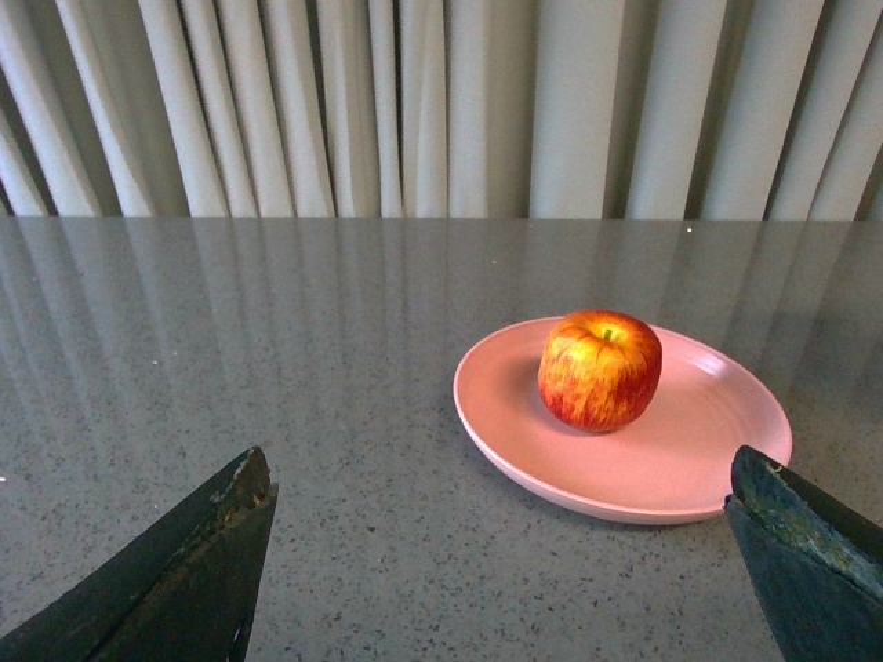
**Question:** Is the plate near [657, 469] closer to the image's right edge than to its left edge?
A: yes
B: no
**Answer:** A

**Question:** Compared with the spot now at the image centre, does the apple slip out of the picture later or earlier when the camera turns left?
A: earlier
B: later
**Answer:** A

